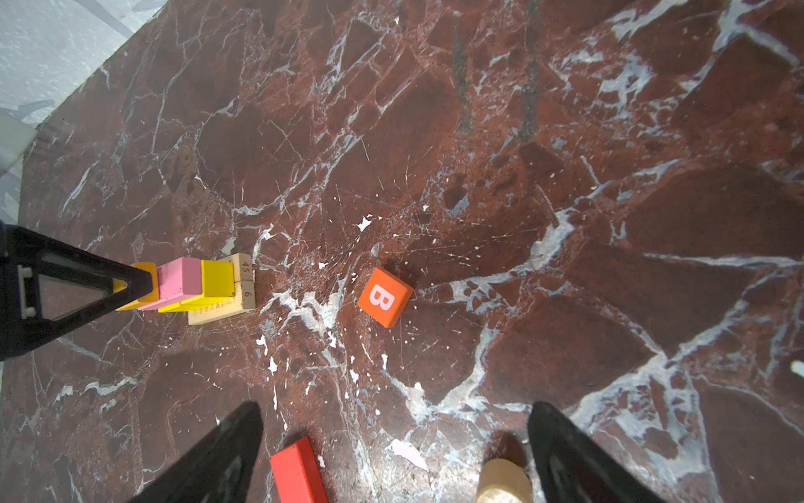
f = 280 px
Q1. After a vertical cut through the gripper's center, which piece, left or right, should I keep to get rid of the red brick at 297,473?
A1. Right

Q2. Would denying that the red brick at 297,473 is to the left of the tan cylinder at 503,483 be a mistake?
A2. Yes

